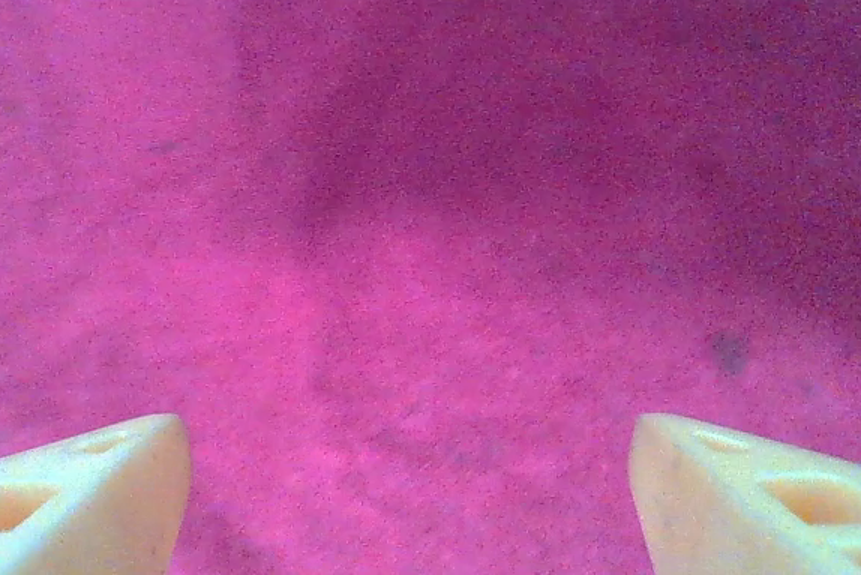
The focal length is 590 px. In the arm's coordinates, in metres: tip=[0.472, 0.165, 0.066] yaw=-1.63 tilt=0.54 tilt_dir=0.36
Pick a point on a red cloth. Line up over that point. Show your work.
Red cloth: at (401, 170)
Going straight down, the gripper lands at: (458, 374)
Error right in the picture ≈ -0.014 m
Error up in the picture ≈ 0.049 m
Picture right, in the arm's axes = (cos(yaw), sin(yaw)) = (cos(-1.63), sin(-1.63)) = (-0.059, -0.998)
Picture up, in the arm's axes = (-sin(yaw), cos(yaw)) = (0.998, -0.059)
Move = error right × picture right + error up × picture up = -0.014 × (-0.059, -0.998) + 0.049 × (0.998, -0.059) = (0.050, 0.011) m
New position = tip + move = (0.472, 0.165) + (0.050, 0.011) = (0.522, 0.176) m
Distance to move = √(0.050² + 0.011²) = 0.051 m
Lined up already (within 0.02 m)? 0.051 ≥ 0.02, so no
